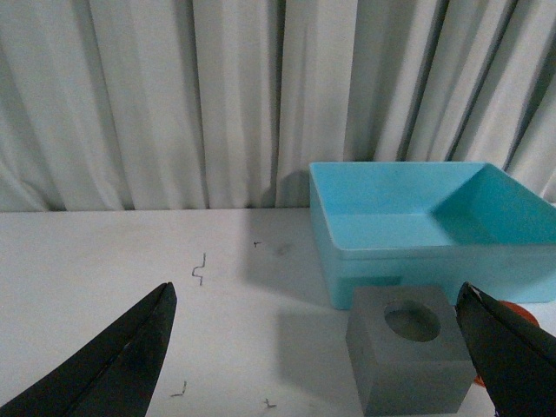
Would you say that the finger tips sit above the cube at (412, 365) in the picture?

yes

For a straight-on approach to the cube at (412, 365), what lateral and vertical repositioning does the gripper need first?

right by 99 mm and down by 174 mm

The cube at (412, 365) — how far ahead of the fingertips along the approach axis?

roughly 101 mm

